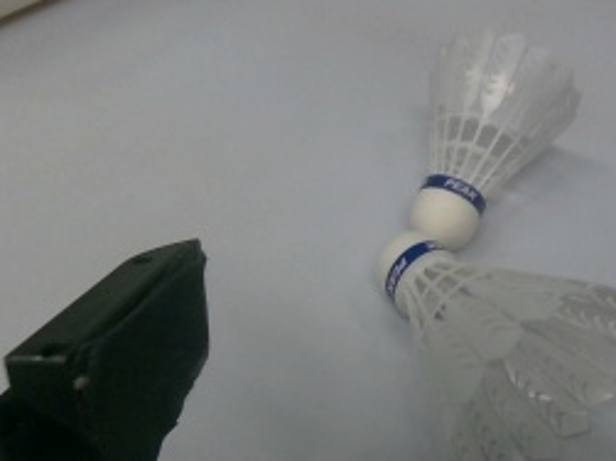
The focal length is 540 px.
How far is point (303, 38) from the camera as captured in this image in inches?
12.46

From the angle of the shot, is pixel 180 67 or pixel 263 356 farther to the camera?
pixel 180 67

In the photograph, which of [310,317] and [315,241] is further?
[315,241]

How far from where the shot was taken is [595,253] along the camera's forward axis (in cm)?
19.7

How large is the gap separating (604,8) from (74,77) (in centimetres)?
31.7

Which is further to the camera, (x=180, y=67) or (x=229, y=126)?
(x=180, y=67)

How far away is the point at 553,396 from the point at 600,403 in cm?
1.6

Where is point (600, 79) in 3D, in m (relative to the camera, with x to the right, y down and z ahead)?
(0.157, -0.082, 0.270)

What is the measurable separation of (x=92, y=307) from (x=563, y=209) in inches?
7.70

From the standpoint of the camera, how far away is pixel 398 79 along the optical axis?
0.926 ft

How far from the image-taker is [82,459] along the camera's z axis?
0.065m

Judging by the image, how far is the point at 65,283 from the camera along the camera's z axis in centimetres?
21.1

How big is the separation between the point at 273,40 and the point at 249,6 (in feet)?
0.153

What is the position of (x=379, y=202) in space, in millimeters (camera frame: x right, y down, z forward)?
(31, -12, 225)

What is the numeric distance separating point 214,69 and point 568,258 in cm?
20.8

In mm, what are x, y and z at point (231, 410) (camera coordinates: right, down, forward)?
(-23, 57, 171)

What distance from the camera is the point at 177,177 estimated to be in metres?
0.246

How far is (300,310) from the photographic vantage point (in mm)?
194

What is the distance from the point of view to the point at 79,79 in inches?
11.89

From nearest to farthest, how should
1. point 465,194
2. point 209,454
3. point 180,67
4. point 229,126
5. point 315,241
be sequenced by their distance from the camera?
point 209,454 < point 465,194 < point 315,241 < point 229,126 < point 180,67

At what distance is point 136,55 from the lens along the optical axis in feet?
1.033

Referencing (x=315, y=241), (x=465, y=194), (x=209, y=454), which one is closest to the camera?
(x=209, y=454)

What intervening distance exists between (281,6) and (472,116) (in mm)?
192
